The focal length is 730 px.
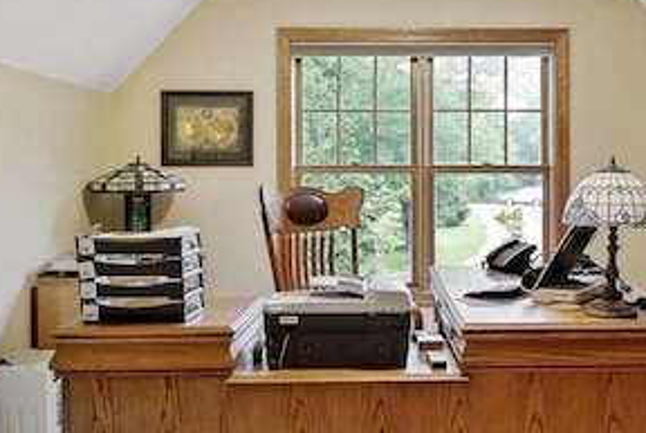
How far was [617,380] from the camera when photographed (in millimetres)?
2317

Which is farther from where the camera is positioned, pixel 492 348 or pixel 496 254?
pixel 496 254

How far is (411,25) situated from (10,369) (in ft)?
9.78

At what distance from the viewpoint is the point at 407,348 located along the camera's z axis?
97.3 inches

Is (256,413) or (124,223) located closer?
(256,413)

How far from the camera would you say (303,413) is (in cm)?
241

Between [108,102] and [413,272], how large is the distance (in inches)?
90.3

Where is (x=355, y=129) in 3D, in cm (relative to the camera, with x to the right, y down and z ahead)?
(23, -60, 495)

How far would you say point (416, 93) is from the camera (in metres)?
4.89

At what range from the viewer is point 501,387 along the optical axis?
7.71 feet

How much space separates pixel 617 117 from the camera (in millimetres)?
4632

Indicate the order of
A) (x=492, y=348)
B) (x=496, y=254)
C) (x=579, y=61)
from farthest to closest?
(x=579, y=61) → (x=496, y=254) → (x=492, y=348)

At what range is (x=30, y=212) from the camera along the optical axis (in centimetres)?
390

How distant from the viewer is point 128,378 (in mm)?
2437

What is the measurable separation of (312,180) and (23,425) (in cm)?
227

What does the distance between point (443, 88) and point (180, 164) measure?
181cm

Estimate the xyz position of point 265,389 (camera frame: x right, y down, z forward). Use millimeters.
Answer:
(-174, 550, 2420)

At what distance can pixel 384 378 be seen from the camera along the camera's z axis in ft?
7.87

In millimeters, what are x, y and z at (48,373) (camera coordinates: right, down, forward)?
(-1222, 700, 3500)

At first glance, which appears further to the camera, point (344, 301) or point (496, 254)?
point (496, 254)

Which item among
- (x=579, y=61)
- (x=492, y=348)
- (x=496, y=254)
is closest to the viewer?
(x=492, y=348)

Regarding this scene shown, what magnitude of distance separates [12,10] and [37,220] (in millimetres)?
1153

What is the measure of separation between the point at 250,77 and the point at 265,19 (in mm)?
391
